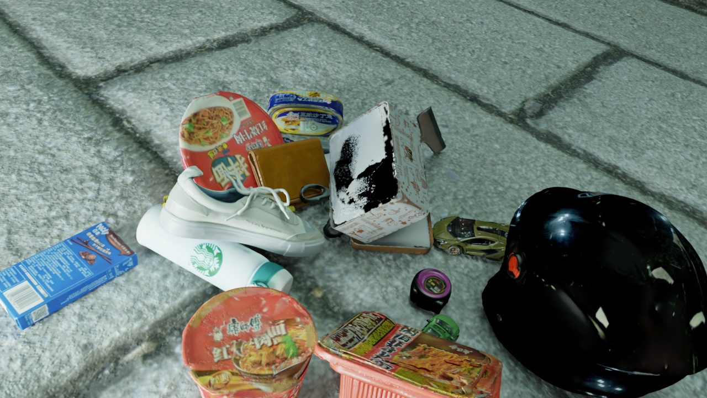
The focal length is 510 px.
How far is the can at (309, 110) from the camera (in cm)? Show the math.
Edge pixels: (267, 111), (342, 116)
True span across the view ≈ 14.7 cm
Span in the image = √((342 − 267)² + (116 − 111)²) = 75 px
Distance from the camera = focal length × true span / span in the image = 510 × 14.7 / 75 = 100.0 cm
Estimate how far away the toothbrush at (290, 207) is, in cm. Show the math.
Edge pixels: (163, 200), (294, 206)
True span across the view ≈ 19.1 cm
Span in the image = √((294 − 163)² + (206 − 200)²) = 131 px
Distance from the camera = focal length × true span / span in the image = 510 × 19.1 / 131 = 74.4 cm
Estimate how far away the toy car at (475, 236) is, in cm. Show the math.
Edge pixels: (432, 231), (506, 242)
True span across the view ≈ 11.8 cm
Span in the image = √((506 − 432)² + (242 − 231)²) = 75 px
Distance from the camera = focal length × true span / span in the image = 510 × 11.8 / 75 = 80.2 cm
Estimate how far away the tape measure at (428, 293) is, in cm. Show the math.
Edge pixels: (437, 269), (423, 309)
True span across the view ≈ 5.9 cm
Span in the image = √((437 − 423)² + (309 − 269)²) = 42 px
Distance from the camera = focal length × true span / span in the image = 510 × 5.9 / 42 = 71.6 cm
